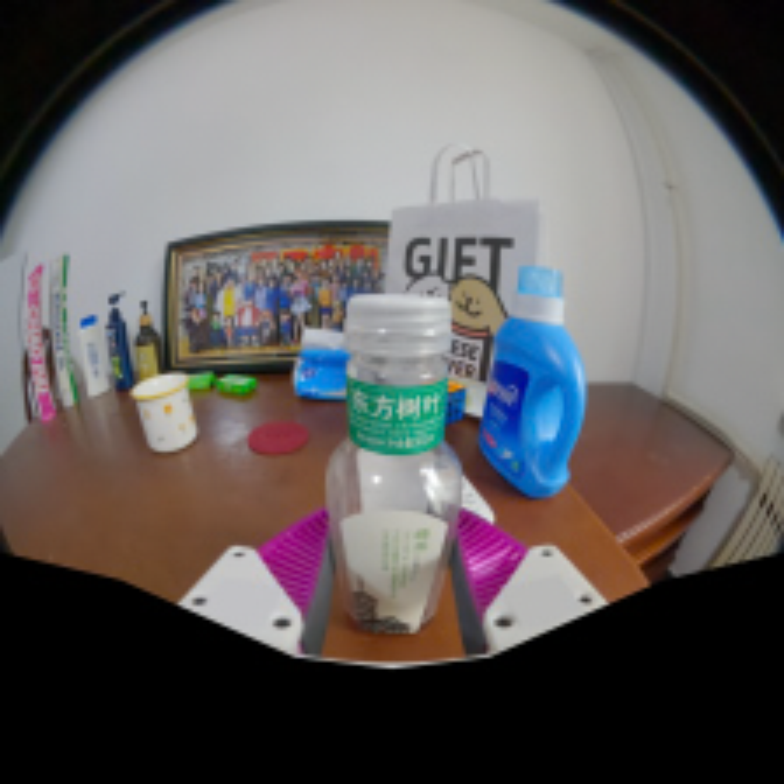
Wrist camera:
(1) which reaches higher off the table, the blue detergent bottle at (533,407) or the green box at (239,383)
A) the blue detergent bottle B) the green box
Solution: A
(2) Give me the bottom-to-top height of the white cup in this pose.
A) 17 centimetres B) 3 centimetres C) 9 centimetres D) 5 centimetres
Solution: C
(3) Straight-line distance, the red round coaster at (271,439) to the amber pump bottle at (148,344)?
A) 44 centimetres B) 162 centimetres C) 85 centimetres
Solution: A
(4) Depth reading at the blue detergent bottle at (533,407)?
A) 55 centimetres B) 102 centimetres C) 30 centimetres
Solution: C
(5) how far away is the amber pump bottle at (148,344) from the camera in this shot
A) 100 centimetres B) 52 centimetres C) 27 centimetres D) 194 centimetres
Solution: B
